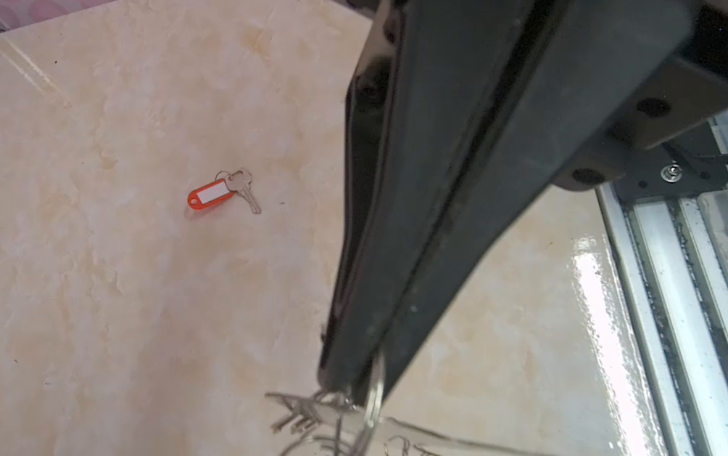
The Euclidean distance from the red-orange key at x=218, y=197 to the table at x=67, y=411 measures 22.8 centimeters.
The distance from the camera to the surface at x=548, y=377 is 36.9 centimeters.
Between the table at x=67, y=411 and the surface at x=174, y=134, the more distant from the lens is the surface at x=174, y=134.
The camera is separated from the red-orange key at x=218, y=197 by 45.7 centimeters.
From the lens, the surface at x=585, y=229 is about 40.8 centimeters away.
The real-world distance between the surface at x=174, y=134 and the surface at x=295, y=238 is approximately 18.8 centimeters.
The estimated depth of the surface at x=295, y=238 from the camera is 43.9 centimeters.
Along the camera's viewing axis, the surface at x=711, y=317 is 37.7 centimeters out.
